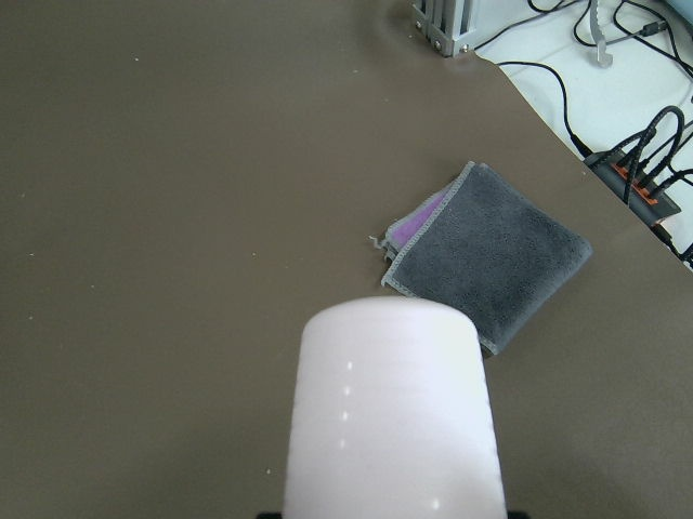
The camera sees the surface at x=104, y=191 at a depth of 48 cm.
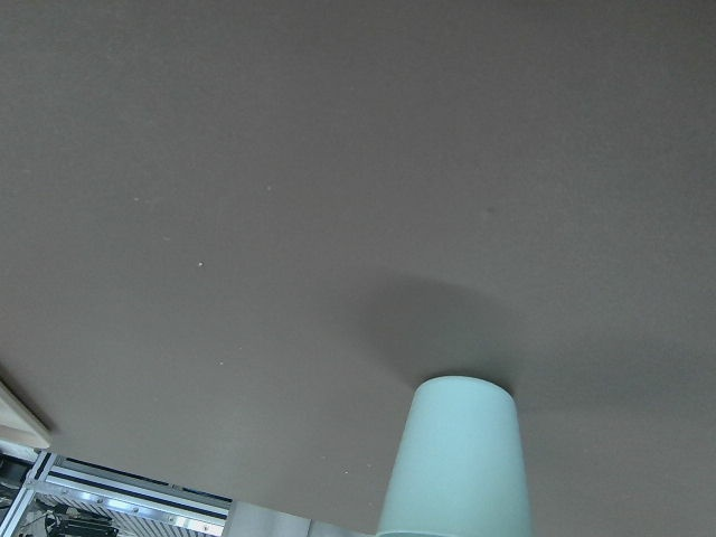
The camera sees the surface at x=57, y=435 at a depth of 57 cm.
